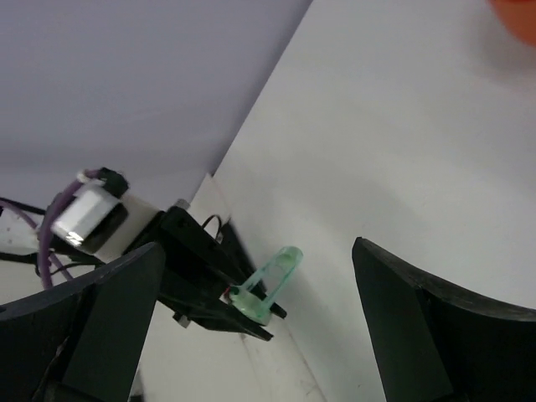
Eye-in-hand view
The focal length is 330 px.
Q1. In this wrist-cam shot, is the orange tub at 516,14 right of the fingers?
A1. yes

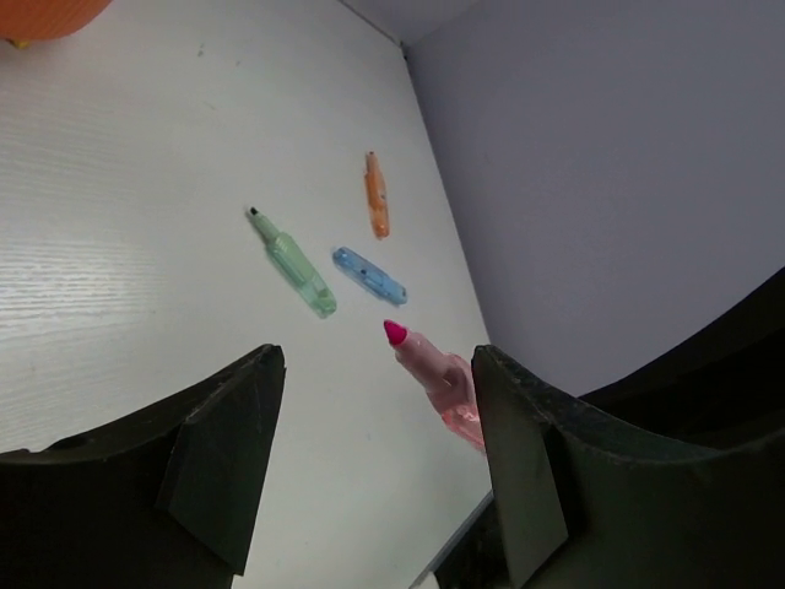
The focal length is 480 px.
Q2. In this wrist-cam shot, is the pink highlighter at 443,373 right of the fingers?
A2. yes

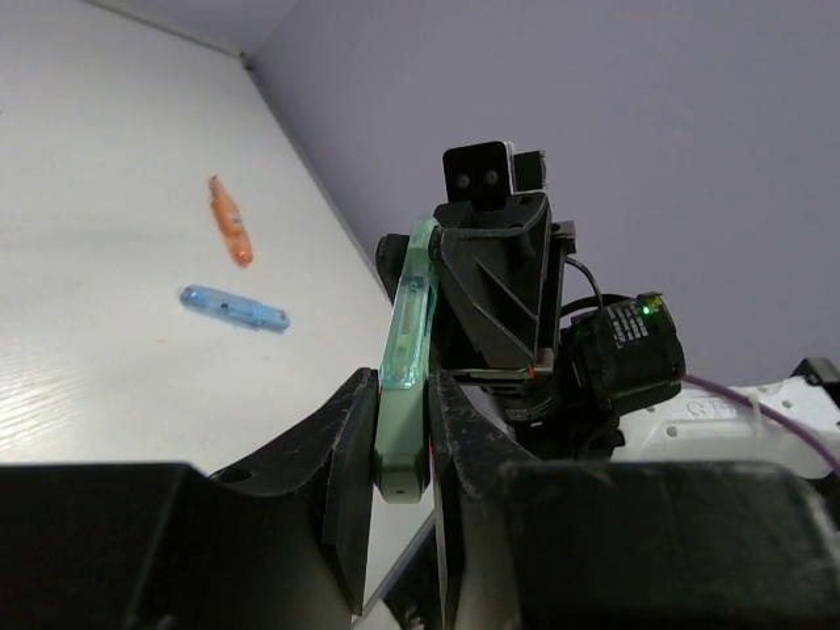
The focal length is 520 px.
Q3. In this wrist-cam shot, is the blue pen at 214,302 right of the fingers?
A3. no

